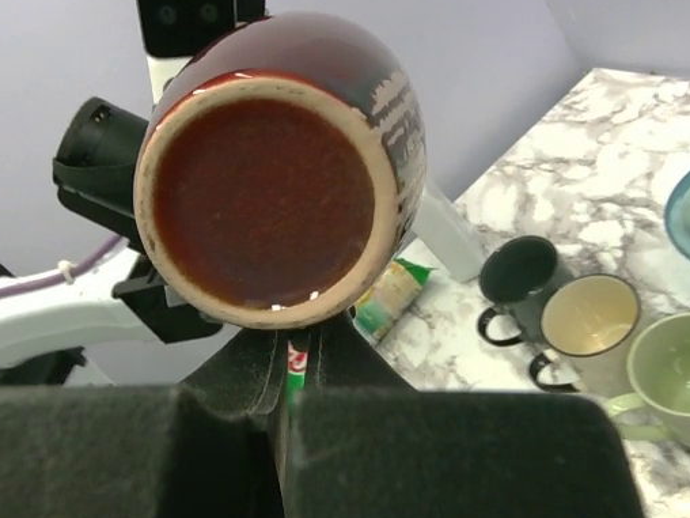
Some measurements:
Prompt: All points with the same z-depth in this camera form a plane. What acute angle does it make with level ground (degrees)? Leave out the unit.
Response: 59

